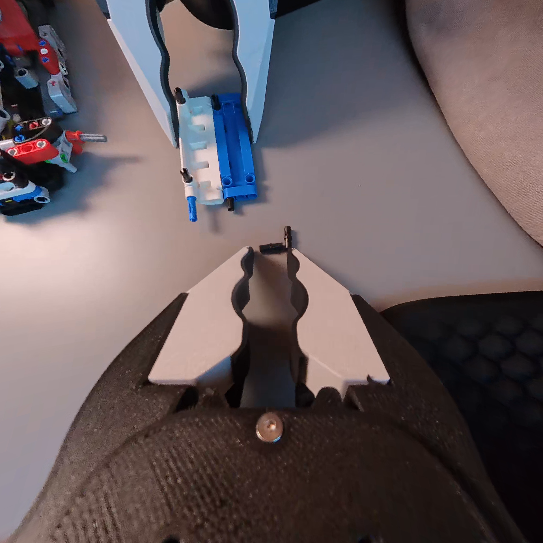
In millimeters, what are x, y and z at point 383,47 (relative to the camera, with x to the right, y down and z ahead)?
(101, -201, 205)

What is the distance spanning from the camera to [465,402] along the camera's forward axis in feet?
0.394

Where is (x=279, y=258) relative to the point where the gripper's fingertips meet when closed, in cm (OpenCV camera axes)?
(0.5, 0.5, 0.3)

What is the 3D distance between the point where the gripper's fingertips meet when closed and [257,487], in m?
0.123

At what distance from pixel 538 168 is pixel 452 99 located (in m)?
0.079

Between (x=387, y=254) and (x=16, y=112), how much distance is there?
10.73 inches

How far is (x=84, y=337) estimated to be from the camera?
0.455 feet

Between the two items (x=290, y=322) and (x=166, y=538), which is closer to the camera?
(x=166, y=538)

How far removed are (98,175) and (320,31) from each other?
22.8cm

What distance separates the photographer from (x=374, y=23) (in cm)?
21.1

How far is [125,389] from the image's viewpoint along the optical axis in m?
0.061

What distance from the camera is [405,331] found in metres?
0.129

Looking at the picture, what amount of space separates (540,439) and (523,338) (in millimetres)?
50

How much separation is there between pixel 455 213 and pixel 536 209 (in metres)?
0.047

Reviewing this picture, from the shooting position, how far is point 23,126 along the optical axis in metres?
0.139

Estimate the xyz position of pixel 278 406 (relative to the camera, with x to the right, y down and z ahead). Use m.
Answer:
(0.004, 0.080, 0.134)

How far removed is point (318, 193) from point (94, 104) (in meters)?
0.188

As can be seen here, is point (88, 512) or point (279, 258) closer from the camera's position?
point (88, 512)

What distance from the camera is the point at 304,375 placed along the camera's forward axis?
0.073 metres

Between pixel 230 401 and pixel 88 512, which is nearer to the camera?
pixel 88 512

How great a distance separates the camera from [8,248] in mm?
149

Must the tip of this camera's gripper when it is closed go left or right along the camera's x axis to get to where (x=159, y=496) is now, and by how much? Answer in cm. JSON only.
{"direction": "left", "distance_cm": 2.0}

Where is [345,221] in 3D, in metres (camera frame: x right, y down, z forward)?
(0.053, -0.036, 0.164)

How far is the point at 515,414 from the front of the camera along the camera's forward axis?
0.119m

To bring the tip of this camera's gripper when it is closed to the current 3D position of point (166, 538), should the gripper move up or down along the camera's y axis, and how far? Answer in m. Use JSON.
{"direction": "down", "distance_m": 0.057}
